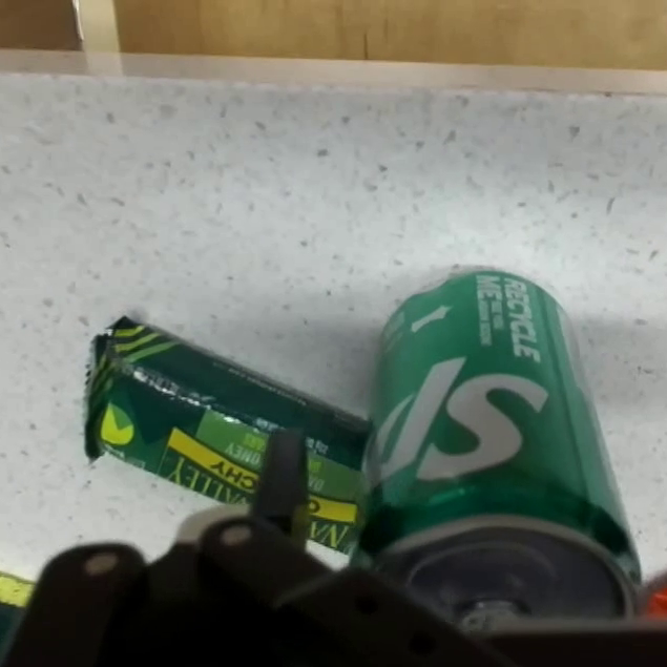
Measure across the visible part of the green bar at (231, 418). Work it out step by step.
Real size: about 4.3 cm
Endpoints: (203, 495), (250, 371)
Size in pixels = sqrt((250 - 203)^2 + (495 - 371)^2) = 133 px
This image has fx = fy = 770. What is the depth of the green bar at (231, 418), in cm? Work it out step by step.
Distance from the camera = focal length * real size / size in pixels = 770 * 4.3 / 133 = 24.9 cm
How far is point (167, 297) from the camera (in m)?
0.24
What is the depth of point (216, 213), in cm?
22.0
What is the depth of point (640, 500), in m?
0.26
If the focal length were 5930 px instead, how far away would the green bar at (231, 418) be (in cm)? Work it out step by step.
Distance from the camera = focal length * real size / size in pixels = 5930 * 4.3 / 133 = 191.7 cm
